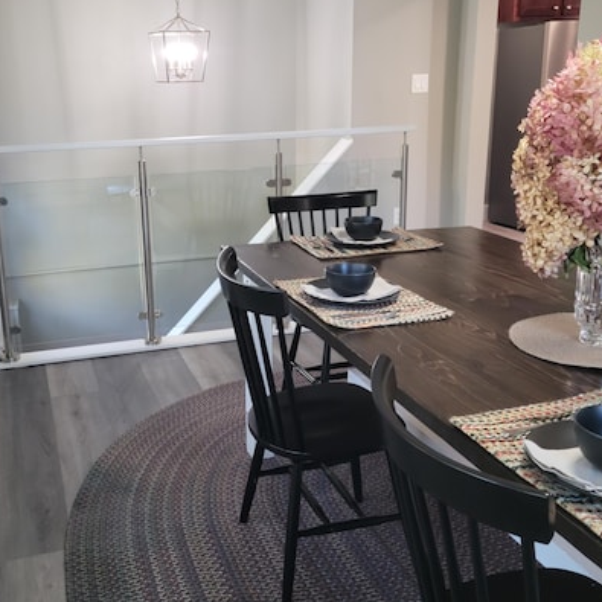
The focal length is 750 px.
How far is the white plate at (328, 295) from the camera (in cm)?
192.4
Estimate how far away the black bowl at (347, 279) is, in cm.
189.3
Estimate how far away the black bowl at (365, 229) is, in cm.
250.6
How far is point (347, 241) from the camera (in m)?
2.539
